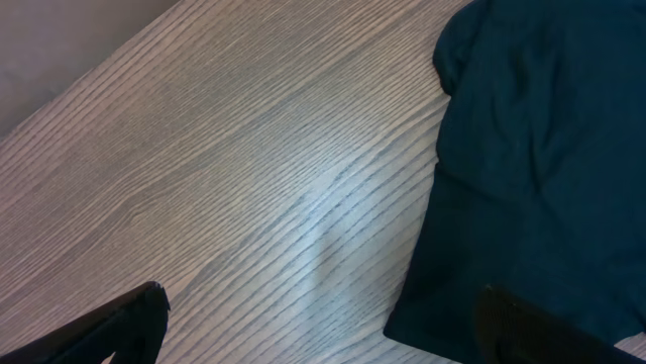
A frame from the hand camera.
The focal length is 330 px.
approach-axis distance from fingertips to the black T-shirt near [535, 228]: 15 cm
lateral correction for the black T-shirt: right: 17 cm
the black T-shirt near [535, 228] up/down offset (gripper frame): down: 7 cm
